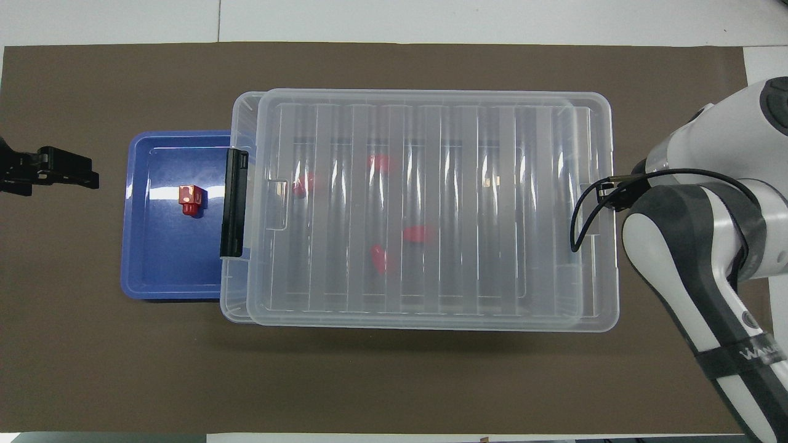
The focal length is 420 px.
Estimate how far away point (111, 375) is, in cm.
81.4
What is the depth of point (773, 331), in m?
0.835
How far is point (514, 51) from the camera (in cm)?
89.3
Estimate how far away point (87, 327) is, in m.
0.839
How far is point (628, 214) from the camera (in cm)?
41.5
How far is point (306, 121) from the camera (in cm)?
70.2
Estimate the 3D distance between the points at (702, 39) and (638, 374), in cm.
71.6
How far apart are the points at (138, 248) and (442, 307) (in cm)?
61.3
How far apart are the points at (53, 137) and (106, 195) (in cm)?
17.9
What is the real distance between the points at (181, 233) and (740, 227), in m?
0.872
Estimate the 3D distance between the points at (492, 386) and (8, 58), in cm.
123.0
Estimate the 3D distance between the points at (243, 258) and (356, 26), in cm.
55.6
